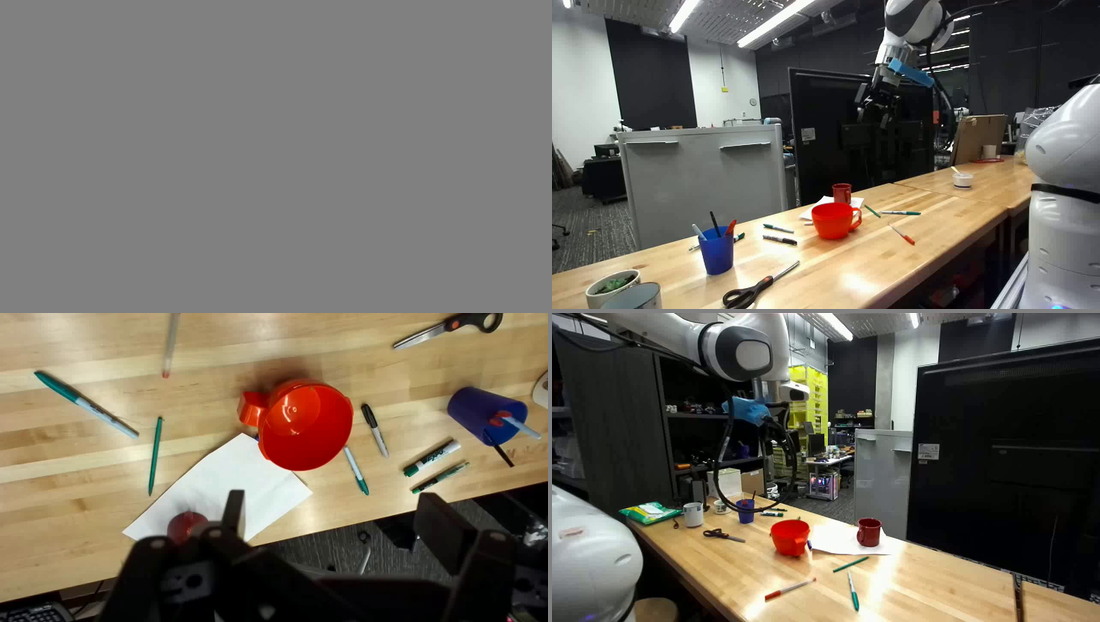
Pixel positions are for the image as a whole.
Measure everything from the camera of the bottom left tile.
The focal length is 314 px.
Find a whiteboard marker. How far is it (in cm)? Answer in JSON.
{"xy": [432, 457], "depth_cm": 63.3}
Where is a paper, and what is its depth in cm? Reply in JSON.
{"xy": [239, 467], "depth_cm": 54.2}
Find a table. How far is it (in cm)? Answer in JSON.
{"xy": [86, 536], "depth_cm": 55.0}
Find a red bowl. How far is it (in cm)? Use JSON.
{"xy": [305, 425], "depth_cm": 53.3}
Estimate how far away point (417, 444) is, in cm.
61.2
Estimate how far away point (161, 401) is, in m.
0.456
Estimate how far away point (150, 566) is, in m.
0.094
